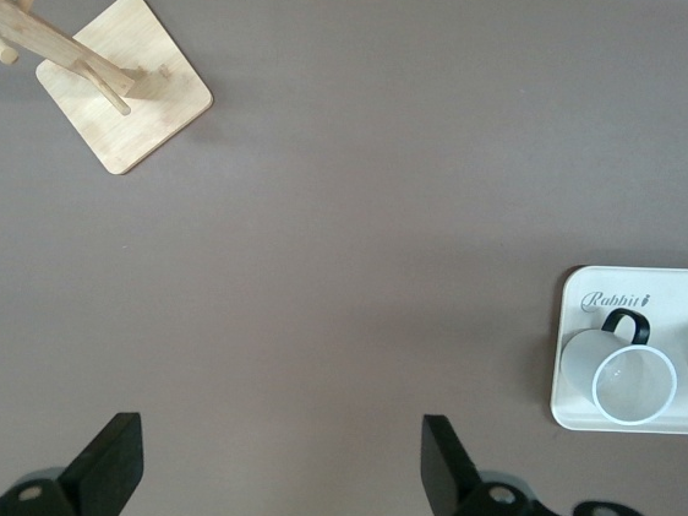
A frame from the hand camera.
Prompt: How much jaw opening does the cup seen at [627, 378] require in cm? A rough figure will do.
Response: I'd say 9cm.

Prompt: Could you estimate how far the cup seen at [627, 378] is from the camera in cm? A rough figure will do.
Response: Roughly 61cm from the viewpoint.

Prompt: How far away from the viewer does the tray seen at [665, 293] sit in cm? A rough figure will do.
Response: I'd say 61cm.

